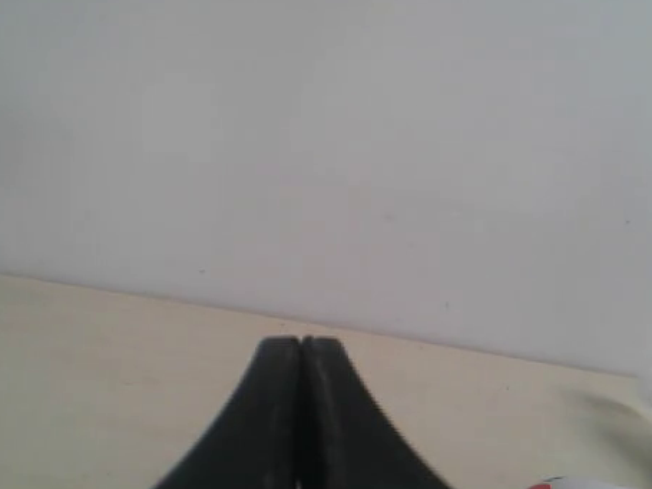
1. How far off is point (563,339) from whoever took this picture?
0.752m
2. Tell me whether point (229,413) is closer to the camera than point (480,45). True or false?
true
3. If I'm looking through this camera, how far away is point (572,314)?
0.740m
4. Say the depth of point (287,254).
0.702m
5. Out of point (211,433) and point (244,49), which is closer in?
point (211,433)
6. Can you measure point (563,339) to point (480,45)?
0.321m
